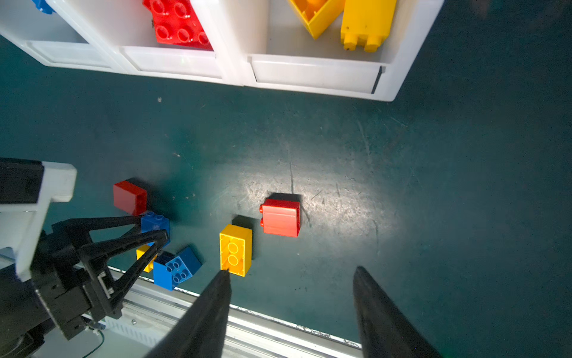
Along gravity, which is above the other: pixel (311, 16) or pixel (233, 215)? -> pixel (311, 16)
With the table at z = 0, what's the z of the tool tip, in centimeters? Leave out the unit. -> 12.2
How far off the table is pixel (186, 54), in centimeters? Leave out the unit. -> 4.3
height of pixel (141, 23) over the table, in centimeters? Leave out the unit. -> 2.3
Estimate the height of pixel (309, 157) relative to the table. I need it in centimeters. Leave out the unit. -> 0.0
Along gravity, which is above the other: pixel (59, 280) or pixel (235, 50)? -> pixel (59, 280)
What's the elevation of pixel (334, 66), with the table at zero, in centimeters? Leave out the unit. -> 4.4
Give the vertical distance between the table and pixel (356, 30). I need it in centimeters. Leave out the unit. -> 3.4
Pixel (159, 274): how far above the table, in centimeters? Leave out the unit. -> 1.6
